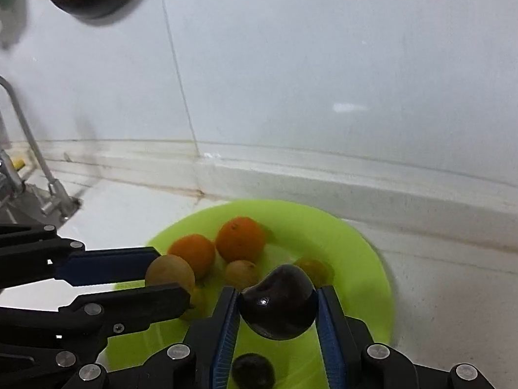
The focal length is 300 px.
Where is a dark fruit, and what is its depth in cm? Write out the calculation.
Pixel: (279, 308)
Opposite edges: (251, 327), (311, 283)
Apparent size = √((311 − 251)² + (327 − 283)²) = 74 px
Actual size ≈ 2.9 cm
Depth = focal length × actual size ÷ apparent size = 300 × 2.9 ÷ 74 = 11.8 cm
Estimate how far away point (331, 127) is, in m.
0.252
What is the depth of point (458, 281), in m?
0.217
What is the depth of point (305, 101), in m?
0.245
